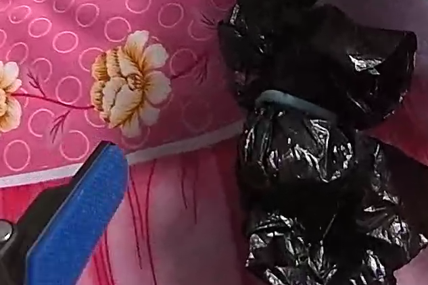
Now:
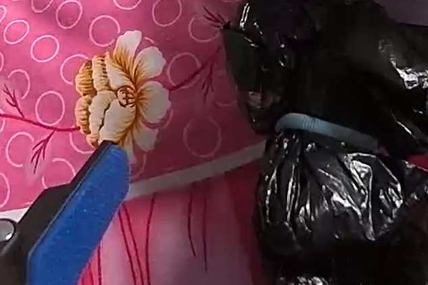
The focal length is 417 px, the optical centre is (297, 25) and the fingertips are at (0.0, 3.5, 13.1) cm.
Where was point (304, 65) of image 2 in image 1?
[279, 53]
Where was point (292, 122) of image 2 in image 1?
[268, 96]
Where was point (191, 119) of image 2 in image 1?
[188, 101]
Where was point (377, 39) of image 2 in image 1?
[337, 35]
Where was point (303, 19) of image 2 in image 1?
[280, 18]
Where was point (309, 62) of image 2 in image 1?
[283, 51]
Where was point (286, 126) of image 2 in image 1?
[263, 99]
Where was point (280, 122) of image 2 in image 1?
[259, 97]
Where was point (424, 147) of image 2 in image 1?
[371, 118]
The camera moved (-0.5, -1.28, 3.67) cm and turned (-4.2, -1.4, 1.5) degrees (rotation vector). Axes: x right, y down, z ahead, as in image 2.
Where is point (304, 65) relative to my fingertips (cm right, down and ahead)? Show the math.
In image 1: (279, 53)
Lens distortion: small
Corrected for the turn = (279, 53) rotated by (4.2, 1.4, -1.5) degrees = (290, 23)
Parallax in y = 23 - 65 = -42 px
Pixels from centre = 23 - 25 = -2 px
Depth = (focal length * move down - pixels from centre * move ahead) / parallax = (417 * (-1.28) - (-2) * 3.67) / (-42) = (-533.76 - (-7.34)) / (-42) = -526.42 / (-42) = 12.5 cm
Right of the camera = (x - centre x) * depth / focal length = (304 - 297) * 12.5 / 417 = 0.2 cm
Down from the camera = (y - centre y) * depth / focal length = (65 - 25) * 12.5 / 417 = 1.2 cm
From the fingertips = (right, down, depth) - fingertips = (0.2, 1.2, 12.5) - (0.0, 3.5, 13.1) = (0.2, -2.3, -0.6) cm
Is that point where the fingertips would close? no
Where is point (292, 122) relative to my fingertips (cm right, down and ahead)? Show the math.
In image 1: (268, 96)
Lens distortion: small
Corrected for the turn = (268, 96) rotated by (4.2, 1.4, -1.5) degrees = (280, 65)
Parallax in y = 65 - 122 = -57 px
Pixels from centre = 65 - 25 = 40 px
Depth = (focal length * move down - pixels from centre * move ahead) / parallax = (417 * (-1.28) - 40 * 3.67) / (-57) = (-533.76 - 146.8) / (-57) = -680.56 / (-57) = 11.9 cm
Right of the camera = (x - centre x) * depth / focal length = (292 - 297) * 11.9 / 417 = -0.1 cm
Down from the camera = (y - centre y) * depth / focal length = (122 - 25) * 11.9 / 417 = 2.8 cm
From the fingertips = (right, down, depth) - fingertips = (-0.1, 2.8, 11.9) - (0.0, 3.5, 13.1) = (-0.1, -0.7, -1.2) cm
Is that point where the fingertips would close? yes
